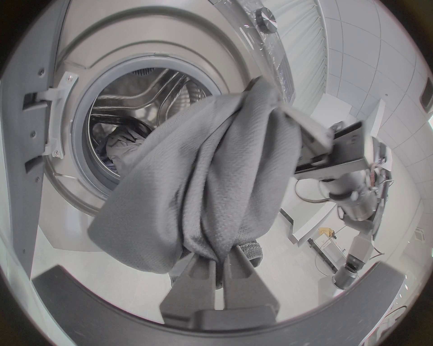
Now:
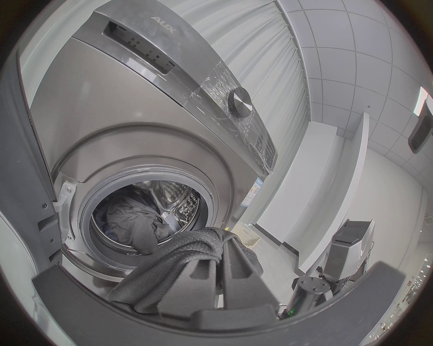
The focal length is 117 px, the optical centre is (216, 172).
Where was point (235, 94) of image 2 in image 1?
[262, 13]
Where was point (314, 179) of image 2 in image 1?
hidden
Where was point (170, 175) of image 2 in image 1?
[188, 66]
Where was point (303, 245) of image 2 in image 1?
[298, 215]
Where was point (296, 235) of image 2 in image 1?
[294, 204]
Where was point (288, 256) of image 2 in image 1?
[283, 222]
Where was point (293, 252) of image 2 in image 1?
[289, 220]
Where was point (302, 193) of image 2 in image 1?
hidden
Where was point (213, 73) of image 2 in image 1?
out of view
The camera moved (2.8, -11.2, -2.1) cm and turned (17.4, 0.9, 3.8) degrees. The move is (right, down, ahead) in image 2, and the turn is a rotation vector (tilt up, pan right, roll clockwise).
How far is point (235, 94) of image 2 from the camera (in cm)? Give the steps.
Match in image 1: (262, 13)
Lens distortion: too large to triangulate
Estimated depth: about 18.4 cm
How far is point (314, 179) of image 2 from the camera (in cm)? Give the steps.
Match in image 1: hidden, so can't triangulate
Estimated depth: about 192.7 cm
